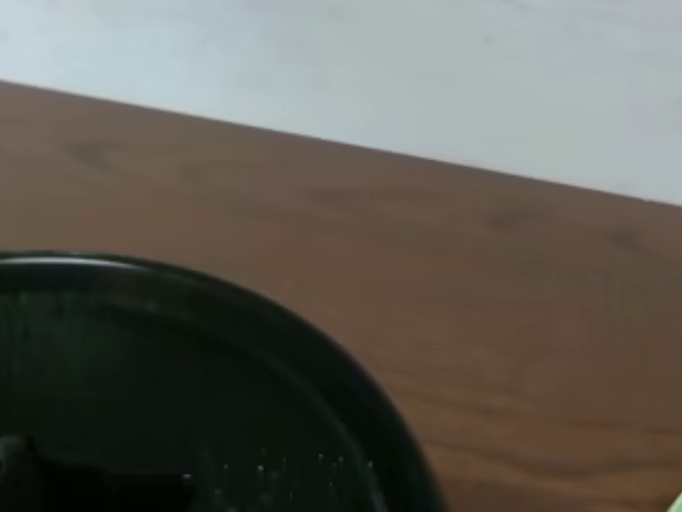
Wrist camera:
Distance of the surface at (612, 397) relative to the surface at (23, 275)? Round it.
32 cm

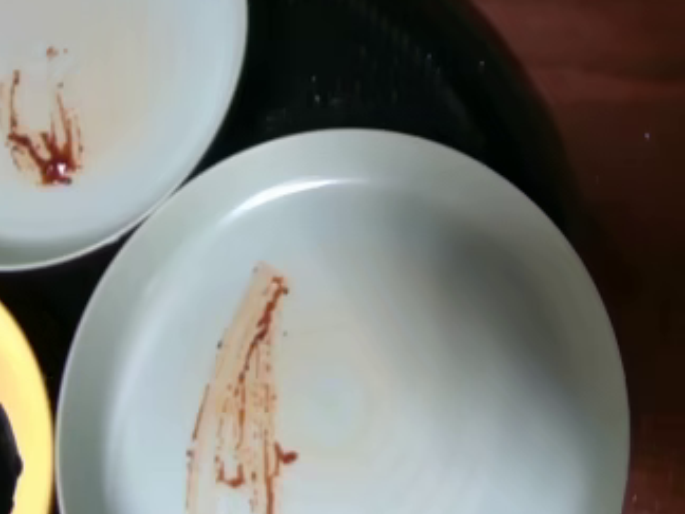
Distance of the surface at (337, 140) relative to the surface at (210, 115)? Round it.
6 cm

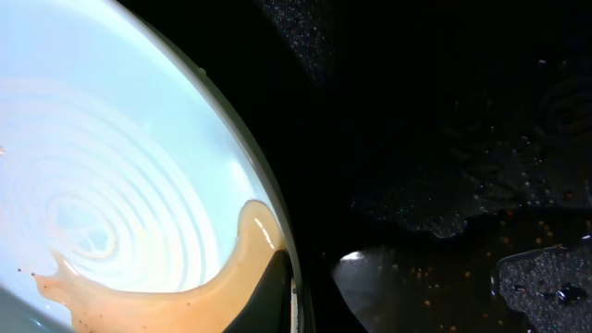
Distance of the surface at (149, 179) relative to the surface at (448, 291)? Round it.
10 cm

